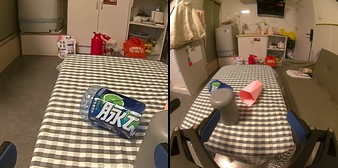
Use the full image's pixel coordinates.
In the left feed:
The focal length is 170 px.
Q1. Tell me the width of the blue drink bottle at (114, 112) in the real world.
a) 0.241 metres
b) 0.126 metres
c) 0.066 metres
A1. c)

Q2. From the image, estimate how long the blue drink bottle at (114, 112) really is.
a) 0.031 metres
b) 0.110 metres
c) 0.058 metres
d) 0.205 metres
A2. b)

